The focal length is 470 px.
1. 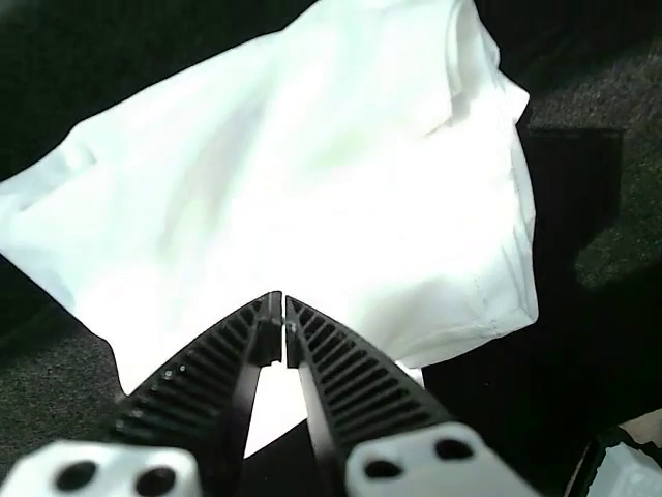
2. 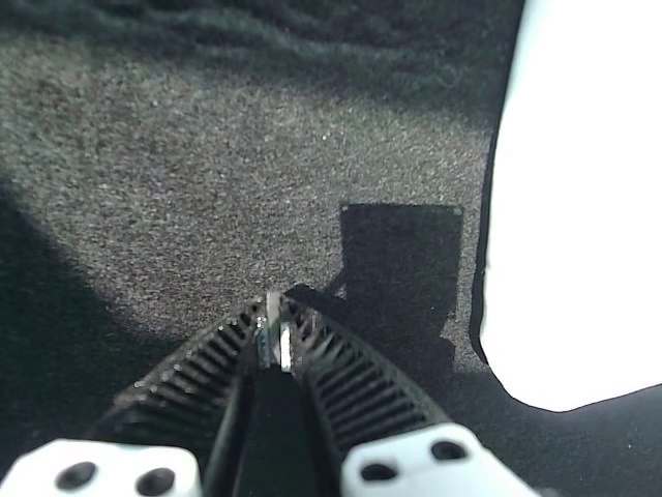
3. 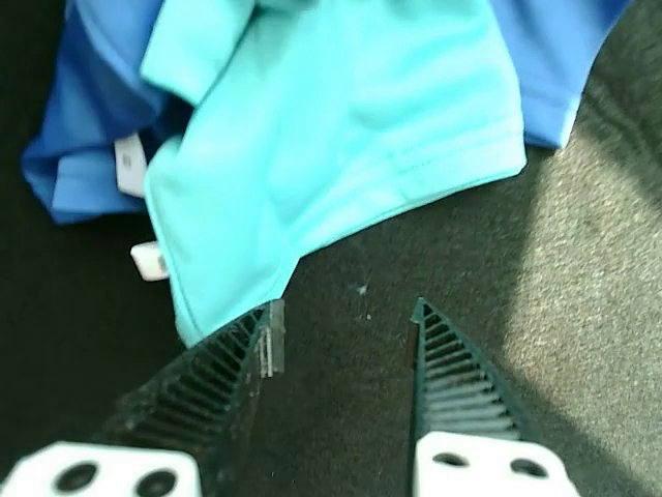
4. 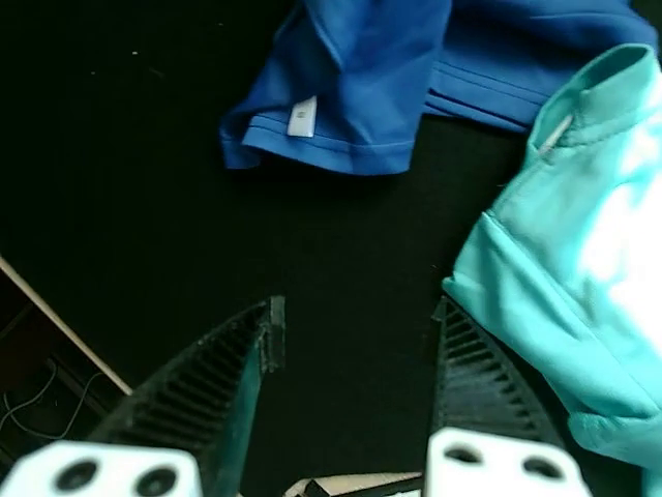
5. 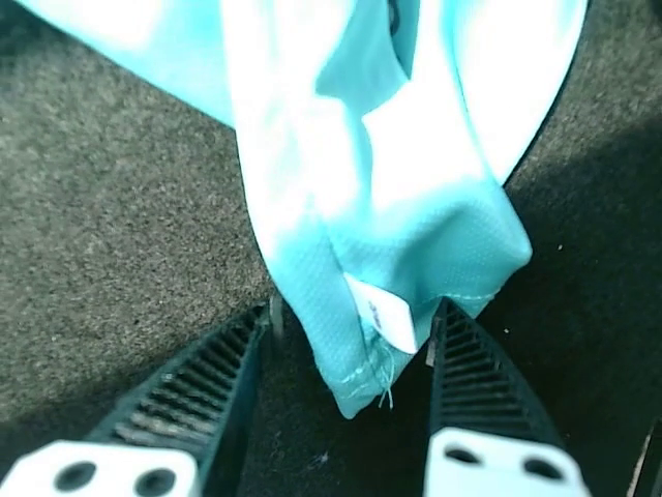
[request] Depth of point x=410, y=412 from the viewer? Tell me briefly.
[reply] Looks like 156 millimeters.
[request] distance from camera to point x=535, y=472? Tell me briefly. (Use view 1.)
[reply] Approximately 221 millimeters.
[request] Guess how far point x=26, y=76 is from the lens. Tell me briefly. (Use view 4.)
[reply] 281 millimeters, roughly.
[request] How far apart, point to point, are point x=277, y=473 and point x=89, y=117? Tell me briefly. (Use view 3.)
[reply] About 175 millimeters apart.
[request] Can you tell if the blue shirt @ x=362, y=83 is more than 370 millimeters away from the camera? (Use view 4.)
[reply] no
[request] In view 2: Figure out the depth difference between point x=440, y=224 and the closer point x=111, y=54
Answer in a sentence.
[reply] Point x=440, y=224 is 25 millimeters farther back.
